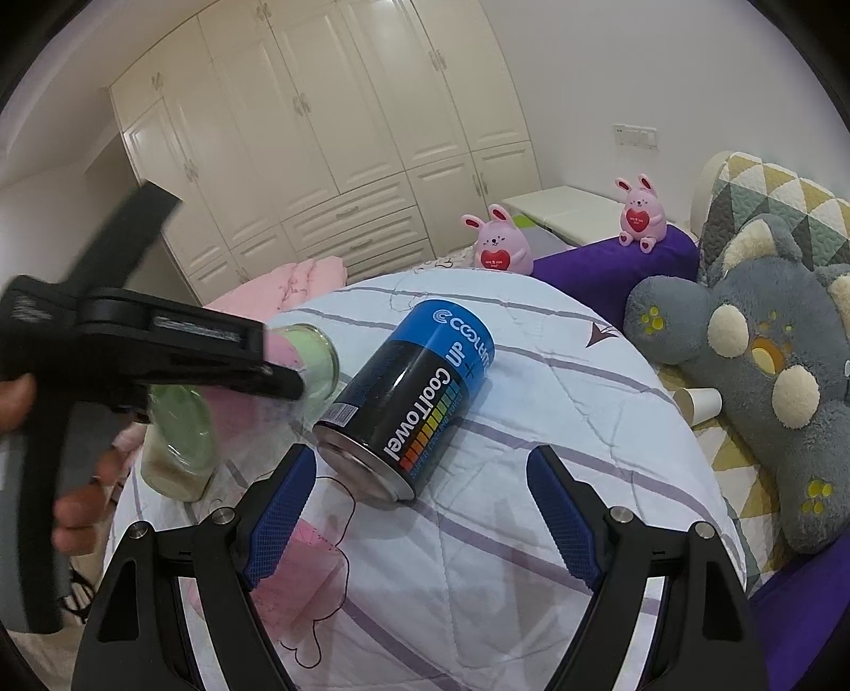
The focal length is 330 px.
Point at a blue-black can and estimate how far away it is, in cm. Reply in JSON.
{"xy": [382, 435], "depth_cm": 14.5}
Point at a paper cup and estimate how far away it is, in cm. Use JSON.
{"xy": [697, 404], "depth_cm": 39.9}
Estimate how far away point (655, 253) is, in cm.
53.1
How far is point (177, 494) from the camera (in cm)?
20.5
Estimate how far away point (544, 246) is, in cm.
99.2
